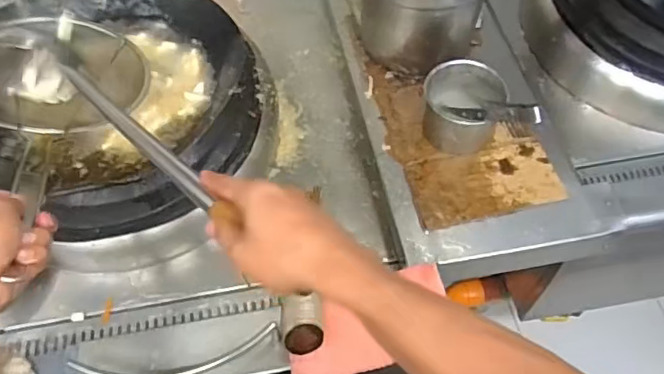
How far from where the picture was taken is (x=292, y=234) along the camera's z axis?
0.392 meters

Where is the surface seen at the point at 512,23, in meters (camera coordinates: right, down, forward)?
(0.386, -0.350, 1.200)

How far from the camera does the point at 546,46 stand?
3.481ft

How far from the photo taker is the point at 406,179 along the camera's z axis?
86.1 centimetres

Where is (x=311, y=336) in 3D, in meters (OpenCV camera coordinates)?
(-0.024, 0.174, 0.662)

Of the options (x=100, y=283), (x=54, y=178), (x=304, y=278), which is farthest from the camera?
(x=100, y=283)

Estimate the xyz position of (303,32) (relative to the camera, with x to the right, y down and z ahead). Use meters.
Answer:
(-0.059, -0.316, 1.144)

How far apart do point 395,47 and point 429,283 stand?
412 mm

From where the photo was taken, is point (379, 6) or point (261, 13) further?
point (261, 13)

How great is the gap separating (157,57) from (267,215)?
578mm

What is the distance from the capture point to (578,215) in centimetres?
84.3

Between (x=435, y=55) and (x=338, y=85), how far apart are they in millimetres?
207

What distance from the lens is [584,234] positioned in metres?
0.843

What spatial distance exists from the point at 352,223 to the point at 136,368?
15.37 inches

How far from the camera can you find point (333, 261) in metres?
0.386

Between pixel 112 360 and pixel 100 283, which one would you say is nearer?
pixel 112 360

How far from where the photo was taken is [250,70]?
922 millimetres

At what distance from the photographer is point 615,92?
107.5 centimetres

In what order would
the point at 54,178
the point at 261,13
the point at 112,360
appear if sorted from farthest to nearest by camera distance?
the point at 261,13 > the point at 54,178 > the point at 112,360

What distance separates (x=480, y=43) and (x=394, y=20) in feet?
0.688

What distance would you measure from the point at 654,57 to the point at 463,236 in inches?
18.03

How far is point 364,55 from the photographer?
1017 mm

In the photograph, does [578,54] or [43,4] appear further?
[578,54]
